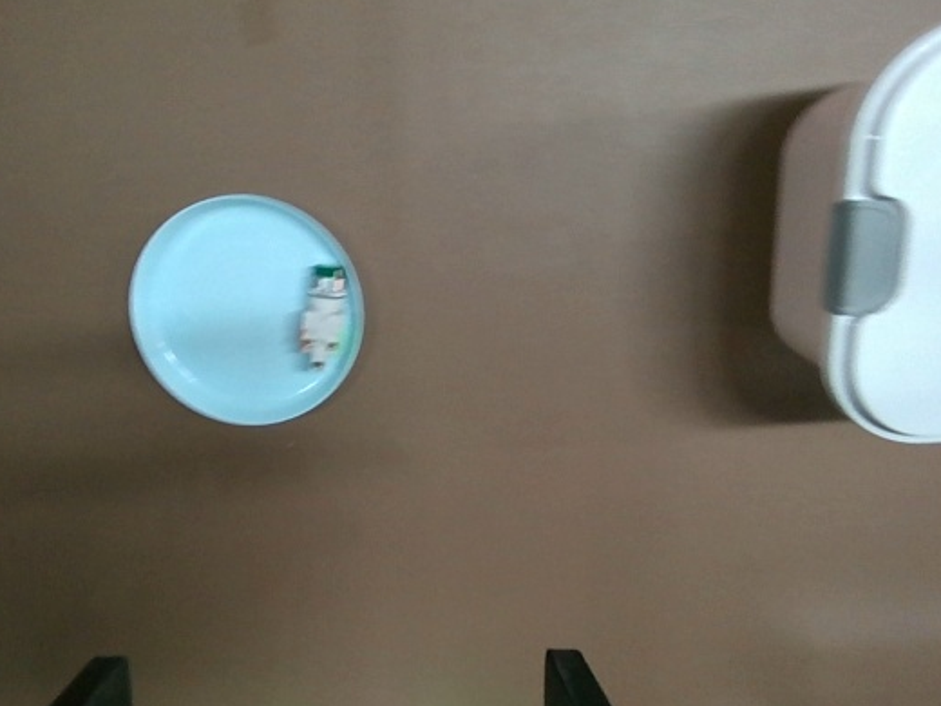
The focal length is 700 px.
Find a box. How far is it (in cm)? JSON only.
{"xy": [893, 254], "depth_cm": 39.3}
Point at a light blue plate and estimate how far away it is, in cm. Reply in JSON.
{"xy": [221, 337], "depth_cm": 57.9}
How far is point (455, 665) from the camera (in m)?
0.675
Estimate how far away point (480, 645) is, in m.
0.667
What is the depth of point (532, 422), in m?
0.595
